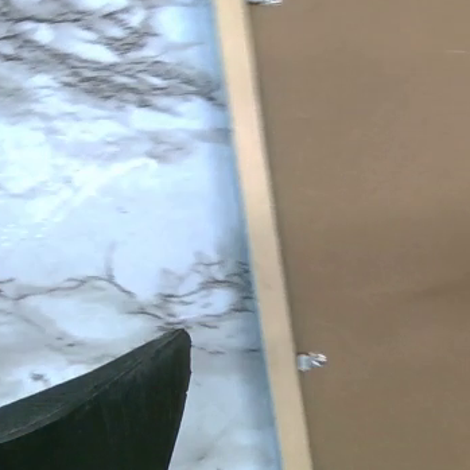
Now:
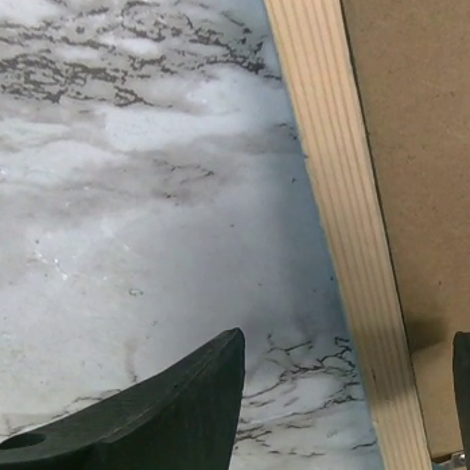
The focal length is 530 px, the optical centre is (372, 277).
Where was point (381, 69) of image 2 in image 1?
[274, 103]
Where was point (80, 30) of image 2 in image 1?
[129, 69]
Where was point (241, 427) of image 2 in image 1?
[171, 321]
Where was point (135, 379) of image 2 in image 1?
[109, 270]
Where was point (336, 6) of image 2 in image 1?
[253, 69]
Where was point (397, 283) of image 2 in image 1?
[278, 220]
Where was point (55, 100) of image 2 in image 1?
[108, 99]
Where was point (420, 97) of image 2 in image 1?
[293, 119]
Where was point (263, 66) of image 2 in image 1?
[216, 99]
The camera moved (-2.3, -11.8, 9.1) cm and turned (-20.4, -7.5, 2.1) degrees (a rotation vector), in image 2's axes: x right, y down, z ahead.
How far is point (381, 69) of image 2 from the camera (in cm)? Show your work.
Match in image 1: (274, 103)
Lens distortion: small
Corrected for the turn = (274, 103) rotated by (20.4, 7.5, -2.1) degrees = (321, -136)
Shift in y = -136 - 69 = -205 px
Pixels from centre = -136 - 277 = -413 px
Depth = (focal length * move down - pixels from centre * move ahead) / shift = (530 * (-11.8) - (-413) * 9.1) / (-205) = (-6254 - (-3758.3)) / (-205) = -2495.7 / (-205) = 12.2 cm
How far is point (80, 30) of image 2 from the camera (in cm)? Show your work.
Match in image 1: (129, 69)
Lens distortion: small
Corrected for the turn = (129, 69) rotated by (20.4, 7.5, -2.1) degrees = (151, -164)
Shift in y = -164 - 30 = -194 px
Pixels from centre = -164 - 277 = -441 px
Depth = (focal length * move down - pixels from centre * move ahead) / shift = (530 * (-11.8) - (-441) * 9.1) / (-194) = (-6254 - (-4013.1)) / (-194) = -2240.9 / (-194) = 11.6 cm
